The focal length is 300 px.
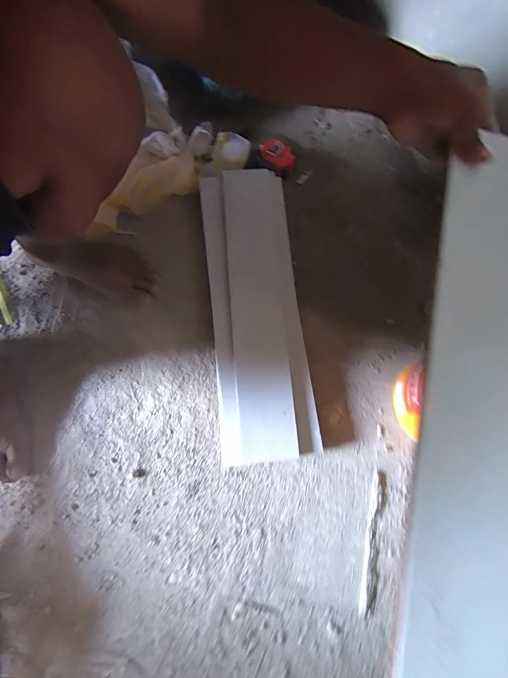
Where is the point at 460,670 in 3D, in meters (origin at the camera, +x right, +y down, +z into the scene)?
(0.143, 0.228, 0.209)

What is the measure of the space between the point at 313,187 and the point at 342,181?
60 millimetres

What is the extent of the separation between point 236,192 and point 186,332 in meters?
0.270

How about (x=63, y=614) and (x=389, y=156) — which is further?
(x=389, y=156)

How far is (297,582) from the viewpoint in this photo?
0.415 meters

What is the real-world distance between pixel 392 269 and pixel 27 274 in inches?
26.30

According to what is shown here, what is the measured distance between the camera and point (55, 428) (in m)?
0.471

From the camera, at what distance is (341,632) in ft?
1.309

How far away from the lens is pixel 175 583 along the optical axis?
16.44 inches

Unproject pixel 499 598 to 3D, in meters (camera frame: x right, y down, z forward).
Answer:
(0.179, 0.189, 0.221)

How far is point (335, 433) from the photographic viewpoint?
18.53 inches

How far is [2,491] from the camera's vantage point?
452 millimetres

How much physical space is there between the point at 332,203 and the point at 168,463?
1.809ft

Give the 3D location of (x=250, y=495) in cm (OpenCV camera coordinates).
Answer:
(-0.6, 23.1, 44.6)

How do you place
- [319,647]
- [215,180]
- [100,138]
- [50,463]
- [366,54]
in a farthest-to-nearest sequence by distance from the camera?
[215,180], [50,463], [319,647], [366,54], [100,138]

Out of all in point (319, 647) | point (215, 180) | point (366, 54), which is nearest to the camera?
point (366, 54)

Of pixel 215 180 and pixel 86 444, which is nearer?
pixel 86 444

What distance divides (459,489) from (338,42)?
15.83 inches

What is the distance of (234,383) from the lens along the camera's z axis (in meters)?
0.452

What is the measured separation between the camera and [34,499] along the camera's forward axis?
1.471ft

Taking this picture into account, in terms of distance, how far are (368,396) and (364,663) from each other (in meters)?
0.342

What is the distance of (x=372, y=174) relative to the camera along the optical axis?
0.618m

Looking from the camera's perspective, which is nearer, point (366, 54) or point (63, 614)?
point (366, 54)
